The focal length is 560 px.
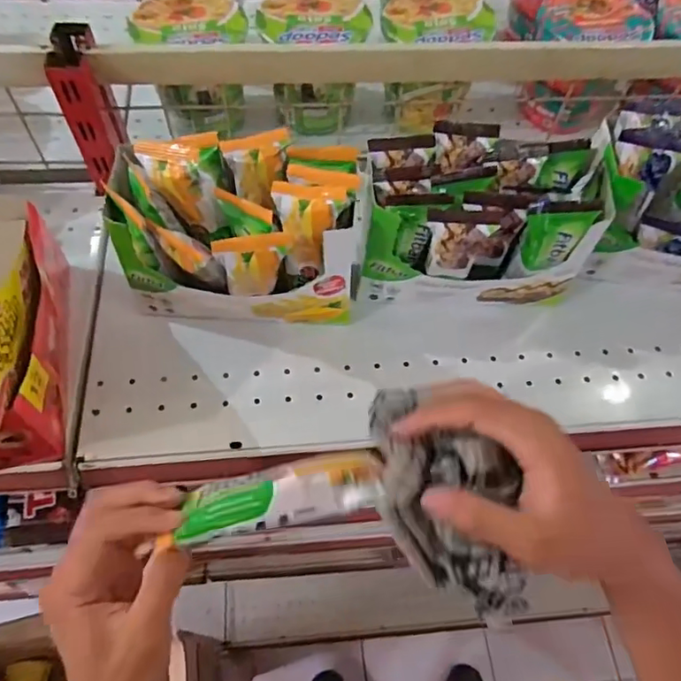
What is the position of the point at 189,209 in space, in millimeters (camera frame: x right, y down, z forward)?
(-108, -94, 396)

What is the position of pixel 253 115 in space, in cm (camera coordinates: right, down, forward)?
(-9.9, -25.4, 62.6)

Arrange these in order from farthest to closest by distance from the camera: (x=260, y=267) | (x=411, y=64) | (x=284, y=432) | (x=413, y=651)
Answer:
1. (x=413, y=651)
2. (x=411, y=64)
3. (x=284, y=432)
4. (x=260, y=267)

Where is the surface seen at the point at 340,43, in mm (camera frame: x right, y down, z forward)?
(0, -275, 514)

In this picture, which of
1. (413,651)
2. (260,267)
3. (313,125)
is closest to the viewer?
(260,267)

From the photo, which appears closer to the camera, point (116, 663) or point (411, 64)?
point (116, 663)

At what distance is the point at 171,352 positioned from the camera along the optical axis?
1.533 feet

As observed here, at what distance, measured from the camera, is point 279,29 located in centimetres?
52.0

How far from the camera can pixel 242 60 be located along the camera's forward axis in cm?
51.9

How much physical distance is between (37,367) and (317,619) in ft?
3.283

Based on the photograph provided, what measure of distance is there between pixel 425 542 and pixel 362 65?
0.429m

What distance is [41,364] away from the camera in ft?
1.248

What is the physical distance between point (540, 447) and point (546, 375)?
17.5 centimetres

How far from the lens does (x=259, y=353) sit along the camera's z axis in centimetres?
46.9

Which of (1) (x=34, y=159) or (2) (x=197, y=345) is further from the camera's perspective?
(1) (x=34, y=159)

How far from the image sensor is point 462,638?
133.2cm

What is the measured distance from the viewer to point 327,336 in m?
0.477

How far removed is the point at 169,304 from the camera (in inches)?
18.08

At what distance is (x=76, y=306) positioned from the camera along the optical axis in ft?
1.587

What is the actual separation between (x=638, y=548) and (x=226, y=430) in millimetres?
285

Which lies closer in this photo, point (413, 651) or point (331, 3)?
point (331, 3)

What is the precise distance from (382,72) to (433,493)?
40.6 centimetres

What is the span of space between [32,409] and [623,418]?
1.472 feet
